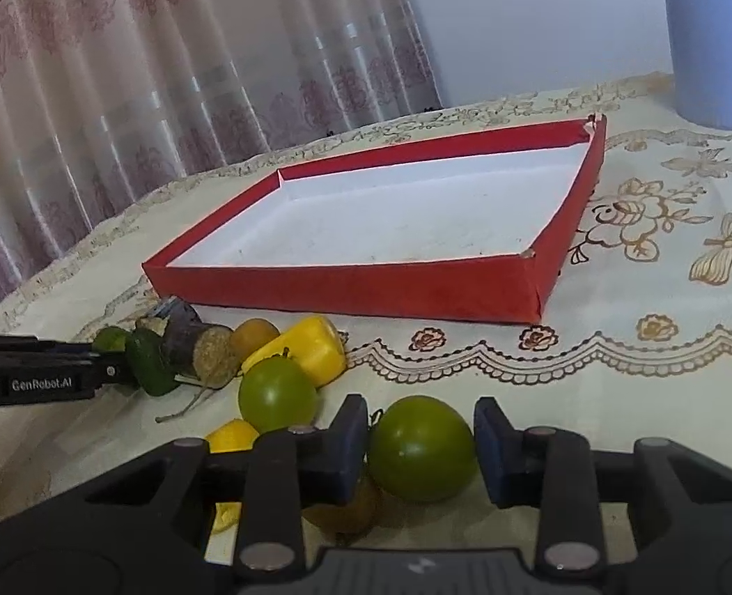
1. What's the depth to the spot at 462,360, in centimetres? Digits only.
22.5
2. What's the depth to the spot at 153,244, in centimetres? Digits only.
58.4
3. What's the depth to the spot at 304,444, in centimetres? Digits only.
9.7
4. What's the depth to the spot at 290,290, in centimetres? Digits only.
29.0
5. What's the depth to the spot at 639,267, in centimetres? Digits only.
22.9
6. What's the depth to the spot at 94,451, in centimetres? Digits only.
25.6
